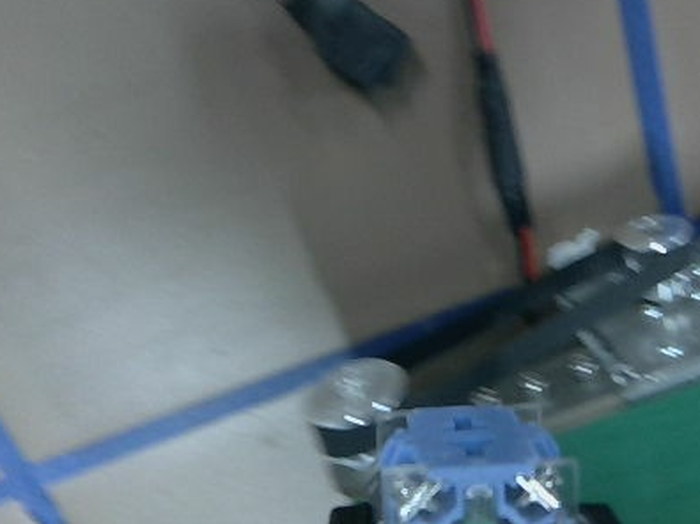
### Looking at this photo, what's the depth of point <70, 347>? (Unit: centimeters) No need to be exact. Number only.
27

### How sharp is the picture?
It is quite blurry overall, with soft edges on most things.

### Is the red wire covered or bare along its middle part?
Its middle part is covered by a black sleeve.

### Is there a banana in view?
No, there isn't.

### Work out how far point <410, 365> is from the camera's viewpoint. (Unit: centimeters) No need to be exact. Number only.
25

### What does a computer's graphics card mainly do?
Renders images for the display

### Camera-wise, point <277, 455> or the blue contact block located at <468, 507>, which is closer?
blue contact block located at <468, 507>

